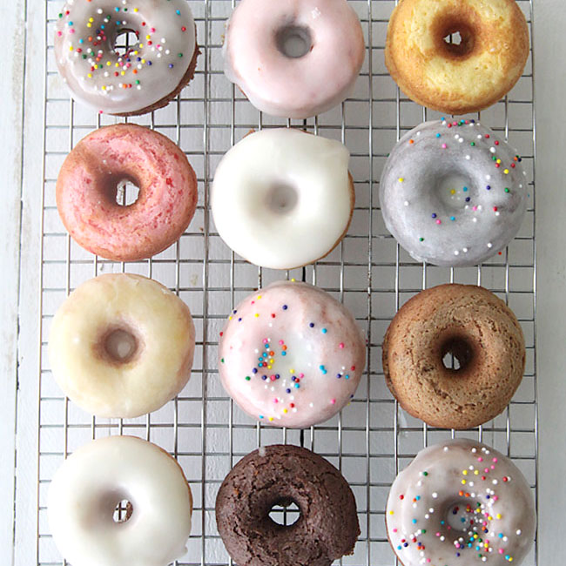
Operator: Need depth of the brown cake donut located at (468,343) from the camera. A rough figure will do.
Robot: About 544 millimetres
Operator: If I'm looking through this camera, how far away is the donut located at (122,345)? A rough figure will do.
Robot: About 570 millimetres
Operator: Give the depth of the glazed donut located at (453,192) relative to the camera. A rough figure will do.
Robot: About 543 millimetres
Operator: I want to know how far the point at (401,388) is from the camera. A rough figure will do.
Robot: About 540 millimetres
